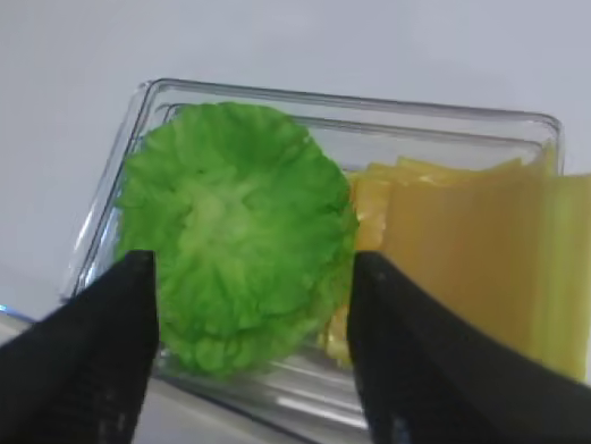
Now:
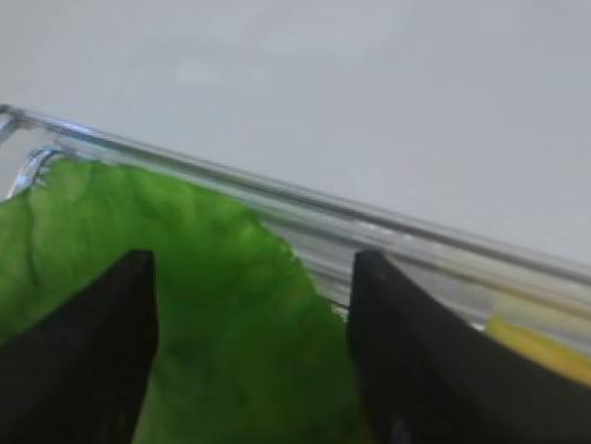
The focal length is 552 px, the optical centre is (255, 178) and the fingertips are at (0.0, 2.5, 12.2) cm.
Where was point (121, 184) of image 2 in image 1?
[221, 111]
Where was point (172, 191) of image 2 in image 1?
[250, 111]
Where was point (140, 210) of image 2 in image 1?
[231, 123]
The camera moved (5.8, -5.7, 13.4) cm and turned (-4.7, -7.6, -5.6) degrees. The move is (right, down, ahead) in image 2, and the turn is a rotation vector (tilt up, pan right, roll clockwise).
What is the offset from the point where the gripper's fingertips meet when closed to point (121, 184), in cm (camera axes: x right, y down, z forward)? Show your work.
Match in image 1: (221, 111)
Lens distortion: small
Without the rotation = (221, 111) rotated by (4.7, 7.6, 5.6) degrees = (303, 65)
Shift in x = 303 − 121 = 182 px
Pixels from centre = 303 − 255 = 48 px
Depth = (focal length × move right − pixels from centre × move ahead) ÷ shift = (552 × 5.8 − 48 × 13.4) ÷ 182 = (3201.6 − 643.2) ÷ 182 = 2558.4 ÷ 182 = 14.1 cm
Right of the camera = (x − centre x) × depth ÷ focal length = (121 − 255) × 14.1 ÷ 552 = -3.4 cm
Down from the camera = (y − centre y) × depth ÷ focal length = (184 − 178) × 14.1 ÷ 552 = 0.2 cm
From the fingertips = (right, down, depth) − fingertips = (-3.4, 0.2, 14.1) − (0.0, 2.5, 12.2) = (-3.4, -2.3, 1.9) cm
If I closed now, would that point be between the fingertips? no
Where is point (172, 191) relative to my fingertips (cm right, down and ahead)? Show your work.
Match in image 1: (250, 111)
Lens distortion: small
Without the rotation = (250, 111) rotated by (4.7, 7.6, 5.6) degrees = (333, 67)
Shift in x = 333 − 172 = 161 px
Pixels from centre = 333 − 255 = 78 px
Depth = (focal length × move right − pixels from centre × move ahead) ÷ shift = (552 × 5.8 − 78 × 13.4) ÷ 161 = (3201.6 − 1045.2) ÷ 161 = 2156.4 ÷ 161 = 13.4 cm
Right of the camera = (x − centre x) × depth ÷ focal length = (172 − 255) × 13.4 ÷ 552 = -2.0 cm
Down from the camera = (y − centre y) × depth ÷ focal length = (191 − 178) × 13.4 ÷ 552 = 0.3 cm
From the fingertips = (right, down, depth) − fingertips = (-2.0, 0.3, 13.4) − (0.0, 2.5, 12.2) = (-2.0, -2.2, 1.2) cm
If I closed now, would that point be between the fingertips? no
